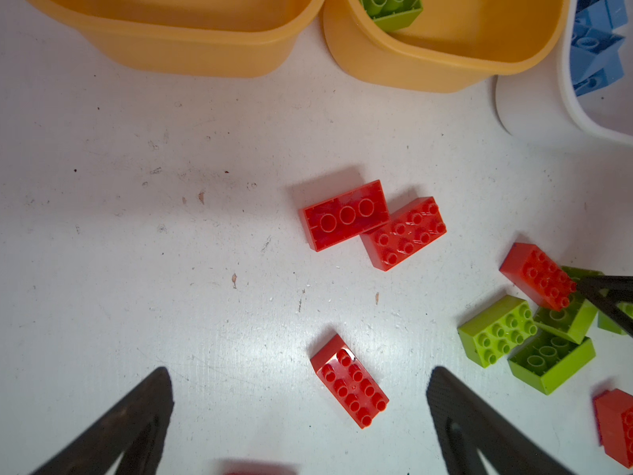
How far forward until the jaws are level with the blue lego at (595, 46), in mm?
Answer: 176 mm.
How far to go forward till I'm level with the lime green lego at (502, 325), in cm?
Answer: 11.6 cm.
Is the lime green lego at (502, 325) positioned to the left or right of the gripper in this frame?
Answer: Right.
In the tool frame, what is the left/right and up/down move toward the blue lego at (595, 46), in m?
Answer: Right 0.227 m, up 0.116 m.
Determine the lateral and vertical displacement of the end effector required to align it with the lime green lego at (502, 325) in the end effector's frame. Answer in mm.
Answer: Right 184 mm, down 90 mm.
